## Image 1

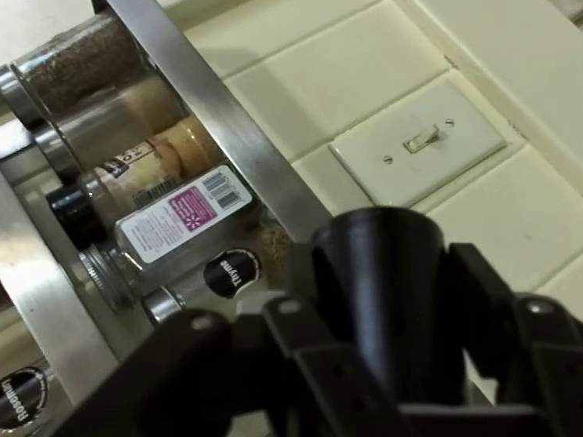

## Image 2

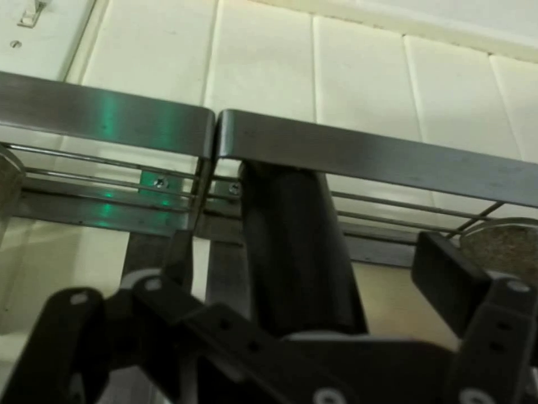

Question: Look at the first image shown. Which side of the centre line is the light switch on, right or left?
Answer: right

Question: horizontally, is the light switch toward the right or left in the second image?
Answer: left

